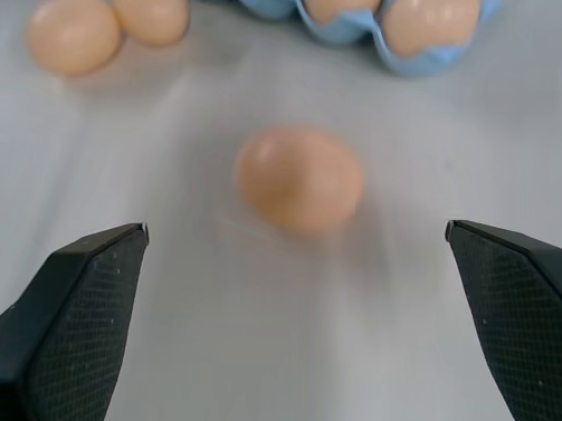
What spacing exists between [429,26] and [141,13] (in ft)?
0.491

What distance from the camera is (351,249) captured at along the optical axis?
0.554ft

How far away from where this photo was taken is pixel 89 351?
70 millimetres

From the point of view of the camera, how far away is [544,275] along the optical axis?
70 mm

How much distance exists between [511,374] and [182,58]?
0.751 ft

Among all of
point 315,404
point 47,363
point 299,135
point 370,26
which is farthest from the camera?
point 370,26

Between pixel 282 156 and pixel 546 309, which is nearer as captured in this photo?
pixel 546 309

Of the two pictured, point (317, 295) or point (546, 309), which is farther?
point (317, 295)

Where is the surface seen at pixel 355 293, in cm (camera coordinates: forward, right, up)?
(15.9, 2.7, -3.0)

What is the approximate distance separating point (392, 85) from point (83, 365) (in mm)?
203

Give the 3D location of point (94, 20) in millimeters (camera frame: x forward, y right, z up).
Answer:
(226, -98, 100)

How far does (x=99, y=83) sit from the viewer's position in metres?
0.243

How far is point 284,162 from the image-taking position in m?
0.159

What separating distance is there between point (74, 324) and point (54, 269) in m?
0.011

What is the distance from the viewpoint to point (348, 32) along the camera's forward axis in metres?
0.225

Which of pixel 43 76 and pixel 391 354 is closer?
pixel 391 354

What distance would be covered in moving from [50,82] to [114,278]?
0.212m

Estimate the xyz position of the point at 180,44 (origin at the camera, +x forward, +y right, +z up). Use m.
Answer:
(0.257, -0.060, 0.099)

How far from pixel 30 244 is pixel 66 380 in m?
0.143

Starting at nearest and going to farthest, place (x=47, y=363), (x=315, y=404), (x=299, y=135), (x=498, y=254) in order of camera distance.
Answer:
(x=47, y=363) < (x=498, y=254) < (x=315, y=404) < (x=299, y=135)

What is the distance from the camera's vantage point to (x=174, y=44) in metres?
0.257

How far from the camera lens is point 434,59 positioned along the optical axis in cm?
20.4

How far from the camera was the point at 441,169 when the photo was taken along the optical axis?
7.41 inches
